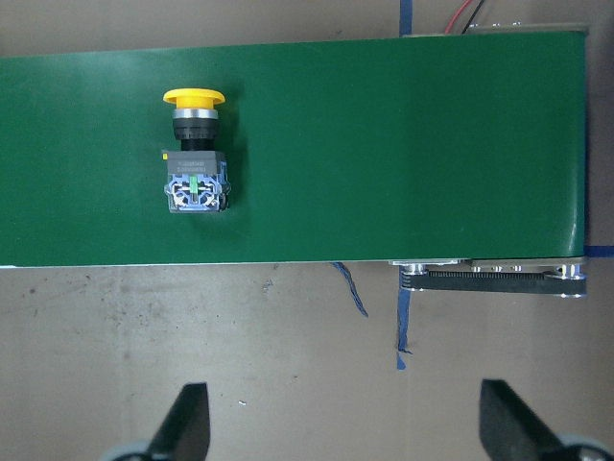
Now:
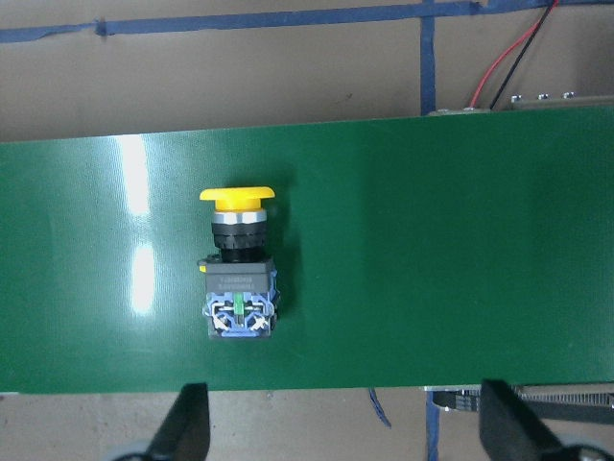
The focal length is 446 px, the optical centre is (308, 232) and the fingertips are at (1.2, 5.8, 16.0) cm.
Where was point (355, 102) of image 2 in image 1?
[343, 36]
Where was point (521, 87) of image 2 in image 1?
[488, 20]
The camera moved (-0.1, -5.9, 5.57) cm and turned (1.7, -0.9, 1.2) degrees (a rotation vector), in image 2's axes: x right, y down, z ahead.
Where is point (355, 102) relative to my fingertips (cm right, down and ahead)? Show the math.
In image 1: (343, 36)
Lens distortion: small
With the camera's turn undone = (343, 36) rotated by (-1.7, 0.9, -1.2) degrees = (346, 51)
Shift in y = 51 − 102 = -51 px
Pixels from centre = 51 − 232 = -181 px
Depth = (focal length × move down − pixels from centre × move ahead) / shift = (446 × (-5.9) − (-181) × 5.57) / (-51) = (-2631.4 − (-1008.17)) / (-51) = -1623.23 / (-51) = 31.8 cm
Right of the camera = (x − centre x) × depth / focal length = (355 − 308) × 31.8 / 446 = 3.4 cm
Down from the camera = (y − centre y) × depth / focal length = (102 − 232) × 31.8 / 446 = -9.3 cm
From the fingertips = (right, down, depth) − fingertips = (3.4, -9.3, 31.8) − (1.2, 5.8, 16.0) = (2.2, -15.1, 15.8) cm
Between the fingers? no
